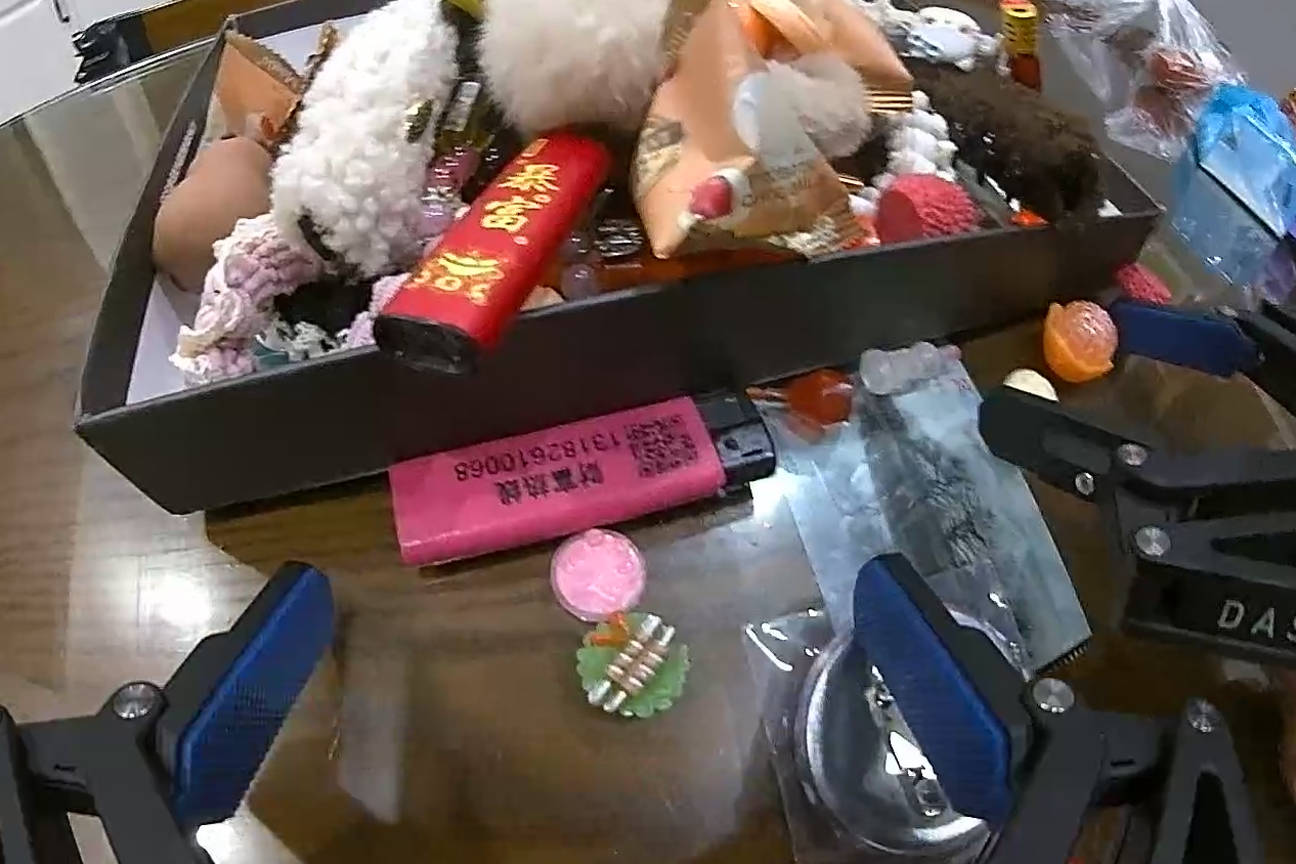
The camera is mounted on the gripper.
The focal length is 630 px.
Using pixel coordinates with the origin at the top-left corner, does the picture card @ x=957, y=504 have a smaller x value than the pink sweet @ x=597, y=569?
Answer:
no
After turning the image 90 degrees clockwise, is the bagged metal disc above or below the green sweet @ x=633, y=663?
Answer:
below
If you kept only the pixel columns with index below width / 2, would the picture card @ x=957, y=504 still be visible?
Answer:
no
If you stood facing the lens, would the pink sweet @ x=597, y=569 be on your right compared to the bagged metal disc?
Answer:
yes
